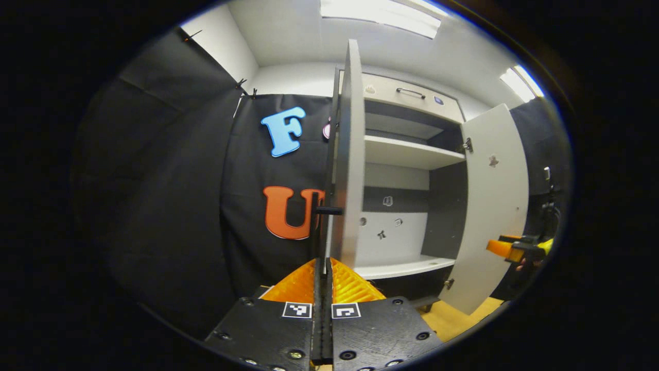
Where along the depth axis is point (x=235, y=212), counting from the camera?
It's roughly 26 in from the lens.
What distance separates point (x=252, y=242) from the camera?
Close to 26 in.
distance from camera to point (x=235, y=159)?
Looks like 27 in.
In the actual world, point (x=217, y=218) is how far from point (x=352, y=257)?
Roughly 28 in.
Tell me the distance from the viewpoint to point (x=352, y=257).
About 7 in from the camera.
